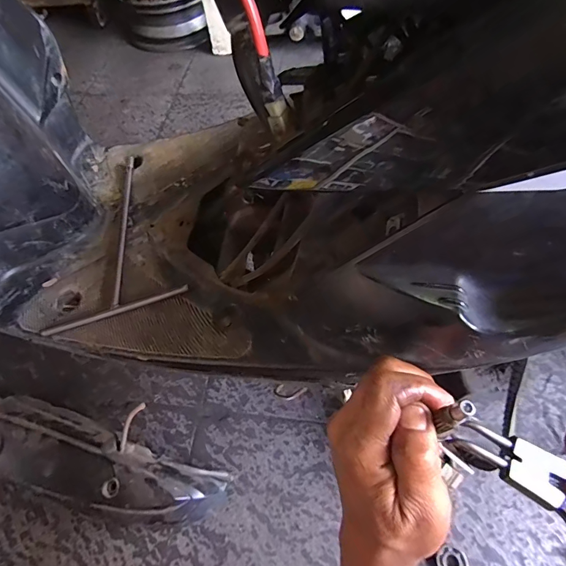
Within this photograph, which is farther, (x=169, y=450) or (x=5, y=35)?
(x=169, y=450)

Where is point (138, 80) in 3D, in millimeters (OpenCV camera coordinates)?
(-450, -630, 1192)

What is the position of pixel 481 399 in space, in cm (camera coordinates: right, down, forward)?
(30.4, 17.8, 61.7)

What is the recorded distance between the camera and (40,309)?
1.668 feet

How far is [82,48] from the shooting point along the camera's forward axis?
4.251 ft

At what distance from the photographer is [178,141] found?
2.083 ft

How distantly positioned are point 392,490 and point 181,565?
489 millimetres

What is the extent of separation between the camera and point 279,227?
377 millimetres

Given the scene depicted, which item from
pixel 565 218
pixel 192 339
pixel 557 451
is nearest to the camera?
pixel 565 218

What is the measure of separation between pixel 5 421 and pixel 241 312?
0.431 metres

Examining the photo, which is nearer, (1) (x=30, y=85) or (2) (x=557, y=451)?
(1) (x=30, y=85)

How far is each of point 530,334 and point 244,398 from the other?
0.518 meters

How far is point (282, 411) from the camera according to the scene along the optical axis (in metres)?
0.661

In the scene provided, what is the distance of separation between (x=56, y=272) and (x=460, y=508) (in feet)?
2.151

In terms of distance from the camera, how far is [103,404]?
693mm

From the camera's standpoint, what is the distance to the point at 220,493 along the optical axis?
568 millimetres

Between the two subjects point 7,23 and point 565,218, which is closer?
point 565,218

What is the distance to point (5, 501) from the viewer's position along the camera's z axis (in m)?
0.625

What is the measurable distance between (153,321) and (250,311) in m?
0.131

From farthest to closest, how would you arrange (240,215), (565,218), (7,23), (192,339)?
(7,23)
(192,339)
(240,215)
(565,218)

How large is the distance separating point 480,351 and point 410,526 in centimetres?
10.8

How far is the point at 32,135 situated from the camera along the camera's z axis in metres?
0.487

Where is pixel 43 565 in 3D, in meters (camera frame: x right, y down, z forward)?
(-0.342, 0.402, 0.573)
